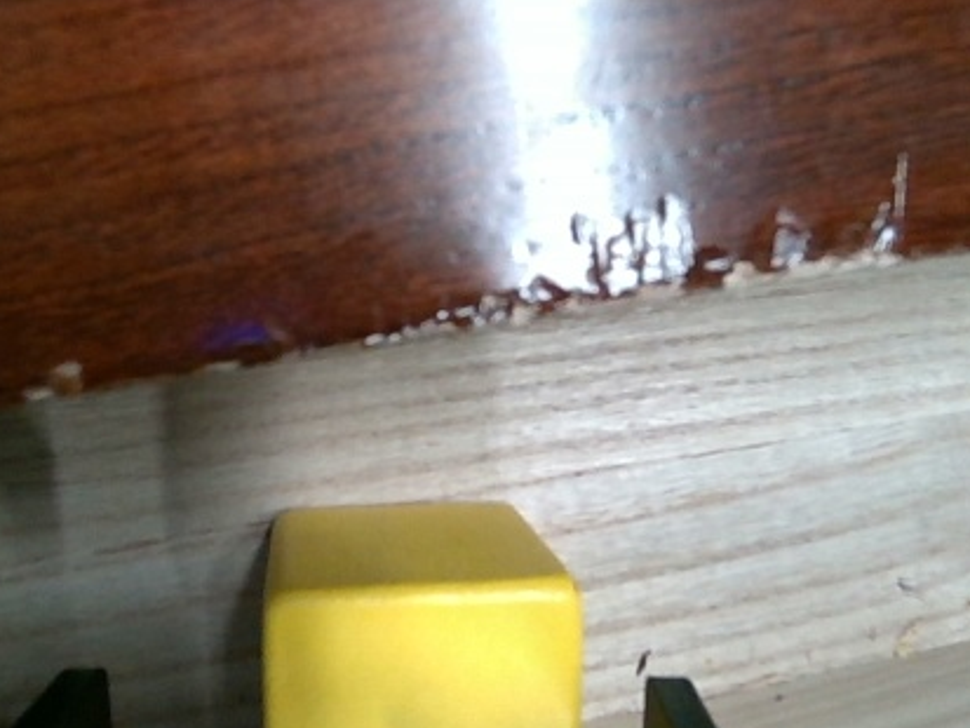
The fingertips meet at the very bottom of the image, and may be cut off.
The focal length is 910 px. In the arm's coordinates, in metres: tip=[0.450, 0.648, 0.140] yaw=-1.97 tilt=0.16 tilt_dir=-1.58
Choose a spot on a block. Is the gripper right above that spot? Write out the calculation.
Block: pixel (421, 693)
Where the gripper would land: (385, 698)
Offset right in the picture ~ 0.004 m
Offset up in the picture ~ 0.010 m
Picture right, in the arm's axes = (cos(yaw), sin(yaw)) = (cos(-1.97), sin(-1.97)) = (-0.389, -0.921)
Picture up, in the arm's axes = (-sin(yaw), cos(yaw)) = (0.921, -0.389)
Move = offset right * picture right + offset up * picture up = 0.004 * (-0.389, -0.921) + 0.010 * (0.921, -0.389) = (0.008, -0.008) m
Target = tip + move = (0.450, 0.648) + (0.008, -0.008) = (0.458, 0.640) m
Length of the move = sqrt(0.008**2 + (-0.008)**2) = 0.011 m
Lined up (within 0.02 m)? 0.011 < 0.02, so yes
